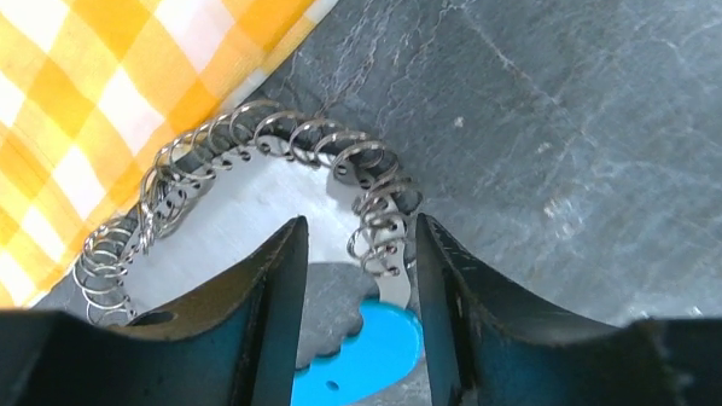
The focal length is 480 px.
How far into the scene is the orange checked cloth at (138, 1), counting from the camera in inches? Just the number. 6.1
How long is a straight line from the fingertips to the coil at (184, 170) in inches? Just the number. 3.3
In the left-right direction, how far is the orange checked cloth at (138, 1) from the fingers in inches? left 2.9
